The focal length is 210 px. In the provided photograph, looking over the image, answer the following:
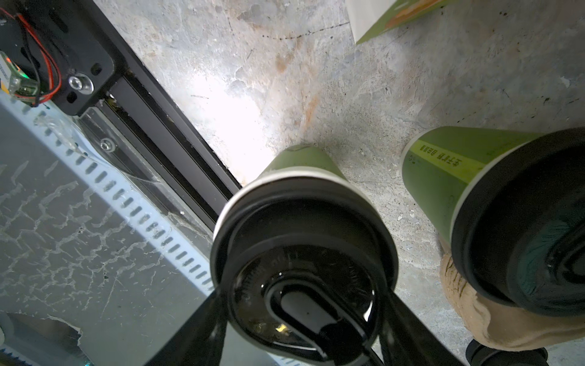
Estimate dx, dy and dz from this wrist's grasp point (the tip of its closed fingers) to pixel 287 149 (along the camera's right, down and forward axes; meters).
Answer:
(-0.011, -0.077, 0.094)

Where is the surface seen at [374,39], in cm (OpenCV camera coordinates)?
(5.8, -10.4, 16.3)

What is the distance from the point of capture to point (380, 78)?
17.3 centimetres

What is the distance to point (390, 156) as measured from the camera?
197 millimetres

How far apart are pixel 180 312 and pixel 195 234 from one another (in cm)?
12.4

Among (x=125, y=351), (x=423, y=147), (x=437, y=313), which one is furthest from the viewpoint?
(x=125, y=351)

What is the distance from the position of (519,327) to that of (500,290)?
0.481ft

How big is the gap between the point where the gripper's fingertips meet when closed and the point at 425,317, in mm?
269

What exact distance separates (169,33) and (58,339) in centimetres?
42.9

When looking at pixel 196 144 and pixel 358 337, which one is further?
pixel 196 144

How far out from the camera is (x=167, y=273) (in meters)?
0.248

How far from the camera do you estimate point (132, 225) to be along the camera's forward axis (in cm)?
22.5

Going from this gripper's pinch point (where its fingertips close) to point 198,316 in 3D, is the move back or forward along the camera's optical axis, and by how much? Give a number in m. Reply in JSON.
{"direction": "back", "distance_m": 0.020}

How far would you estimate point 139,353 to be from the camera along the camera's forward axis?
1.003 ft

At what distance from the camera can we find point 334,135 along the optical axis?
0.626 ft

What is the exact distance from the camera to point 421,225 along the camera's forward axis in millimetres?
222

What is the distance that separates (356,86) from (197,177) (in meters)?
0.171

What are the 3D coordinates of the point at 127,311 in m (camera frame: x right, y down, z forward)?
(-0.231, 0.164, 0.274)

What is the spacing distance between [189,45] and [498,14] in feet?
0.793

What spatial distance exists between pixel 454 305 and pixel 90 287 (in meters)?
0.414

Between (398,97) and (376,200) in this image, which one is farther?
(376,200)

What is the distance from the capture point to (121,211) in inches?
8.64

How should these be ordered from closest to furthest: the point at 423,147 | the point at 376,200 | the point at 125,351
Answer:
the point at 423,147
the point at 376,200
the point at 125,351

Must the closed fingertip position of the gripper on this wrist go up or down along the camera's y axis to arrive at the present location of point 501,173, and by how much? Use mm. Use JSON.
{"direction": "up", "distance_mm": 53}

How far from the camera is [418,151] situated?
0.164 m

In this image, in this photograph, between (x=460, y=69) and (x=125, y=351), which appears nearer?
(x=460, y=69)

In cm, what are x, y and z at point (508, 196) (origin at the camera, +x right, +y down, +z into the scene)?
(8.9, 0.6, 8.8)
